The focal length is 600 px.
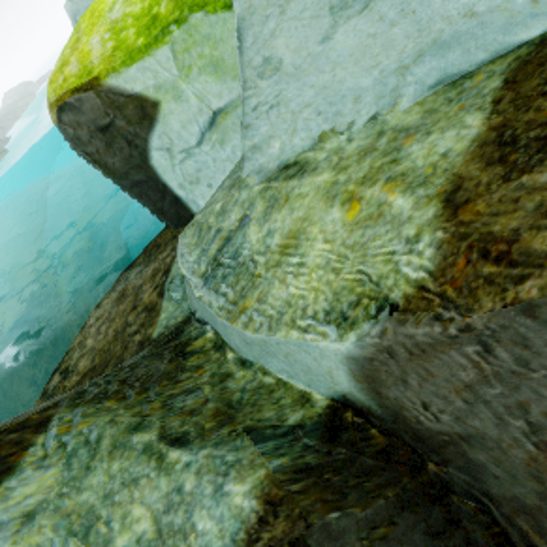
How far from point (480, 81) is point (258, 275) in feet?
3.02

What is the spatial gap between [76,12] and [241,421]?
46.4m

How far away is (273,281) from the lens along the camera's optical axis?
7.06 feet

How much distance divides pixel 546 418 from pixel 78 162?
29.8 m

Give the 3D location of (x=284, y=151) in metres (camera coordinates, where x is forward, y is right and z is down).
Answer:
(2.54, 0.02, -0.49)

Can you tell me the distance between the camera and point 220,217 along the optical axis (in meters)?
2.78

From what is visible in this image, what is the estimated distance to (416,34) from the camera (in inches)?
82.9

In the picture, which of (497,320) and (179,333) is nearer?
(497,320)

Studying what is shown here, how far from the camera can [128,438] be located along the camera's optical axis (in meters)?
2.08

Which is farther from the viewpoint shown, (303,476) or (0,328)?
(0,328)

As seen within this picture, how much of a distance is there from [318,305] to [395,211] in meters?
0.35

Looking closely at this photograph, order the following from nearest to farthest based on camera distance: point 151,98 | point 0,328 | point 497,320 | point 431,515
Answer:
point 497,320 < point 431,515 < point 151,98 < point 0,328

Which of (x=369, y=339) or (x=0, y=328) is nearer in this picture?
(x=369, y=339)

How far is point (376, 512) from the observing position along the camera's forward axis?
150 centimetres

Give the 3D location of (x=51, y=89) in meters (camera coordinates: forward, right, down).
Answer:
(4.61, -1.76, -1.44)

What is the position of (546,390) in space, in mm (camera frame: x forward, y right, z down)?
(1337, 541, 246)

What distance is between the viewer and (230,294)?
2392 millimetres

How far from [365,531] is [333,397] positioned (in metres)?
0.46

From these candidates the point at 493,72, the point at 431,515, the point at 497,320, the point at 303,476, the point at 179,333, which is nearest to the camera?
the point at 497,320

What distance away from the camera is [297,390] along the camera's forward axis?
1.97 m

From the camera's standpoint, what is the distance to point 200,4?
12.6ft

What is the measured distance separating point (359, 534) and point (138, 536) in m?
0.72

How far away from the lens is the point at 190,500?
1.72 m
